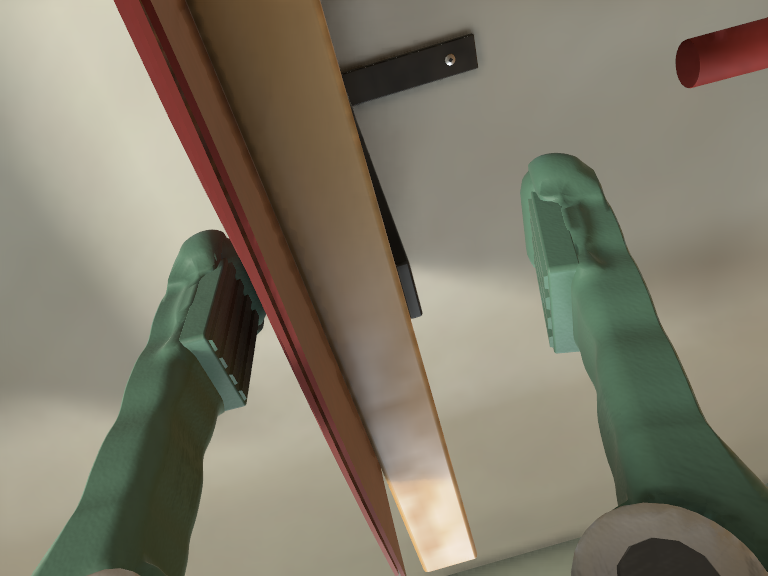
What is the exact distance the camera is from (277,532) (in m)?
0.69

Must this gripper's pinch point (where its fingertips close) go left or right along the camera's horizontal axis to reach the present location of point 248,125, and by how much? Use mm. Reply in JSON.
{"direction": "left", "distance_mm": 30}

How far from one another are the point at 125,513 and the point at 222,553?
71.3 cm

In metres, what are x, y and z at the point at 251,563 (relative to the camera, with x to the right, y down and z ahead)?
(-0.178, 0.370, 0.717)

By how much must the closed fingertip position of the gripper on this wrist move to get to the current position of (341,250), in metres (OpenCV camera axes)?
(-0.011, 0.000, 0.007)

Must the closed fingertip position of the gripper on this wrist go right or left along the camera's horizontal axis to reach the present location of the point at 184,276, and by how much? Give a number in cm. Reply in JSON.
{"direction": "left", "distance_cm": 4.7}

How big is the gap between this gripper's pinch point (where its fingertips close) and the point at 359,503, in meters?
0.07

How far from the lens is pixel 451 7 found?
0.37m

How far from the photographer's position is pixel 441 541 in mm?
232

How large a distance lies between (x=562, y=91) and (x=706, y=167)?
0.17 metres

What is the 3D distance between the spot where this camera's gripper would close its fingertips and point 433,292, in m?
0.38

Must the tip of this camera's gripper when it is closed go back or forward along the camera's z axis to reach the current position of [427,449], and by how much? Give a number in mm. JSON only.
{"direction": "forward", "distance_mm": 60}

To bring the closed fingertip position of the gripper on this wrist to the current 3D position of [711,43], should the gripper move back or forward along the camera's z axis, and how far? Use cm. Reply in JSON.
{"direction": "forward", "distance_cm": 14.7}

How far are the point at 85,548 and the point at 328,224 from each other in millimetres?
87

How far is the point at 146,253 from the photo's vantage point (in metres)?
0.44

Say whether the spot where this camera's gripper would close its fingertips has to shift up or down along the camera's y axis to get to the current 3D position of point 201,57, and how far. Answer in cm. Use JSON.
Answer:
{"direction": "up", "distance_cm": 3.7}

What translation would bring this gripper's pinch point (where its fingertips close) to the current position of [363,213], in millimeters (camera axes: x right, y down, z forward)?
(-5, -9, 2)

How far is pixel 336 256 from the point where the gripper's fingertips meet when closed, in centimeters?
1.5

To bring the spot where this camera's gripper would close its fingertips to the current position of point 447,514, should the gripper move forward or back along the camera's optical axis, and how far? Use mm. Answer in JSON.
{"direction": "forward", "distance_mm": 86}

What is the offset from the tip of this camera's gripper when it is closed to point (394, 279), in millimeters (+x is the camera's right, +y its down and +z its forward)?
(3, 8, 15)
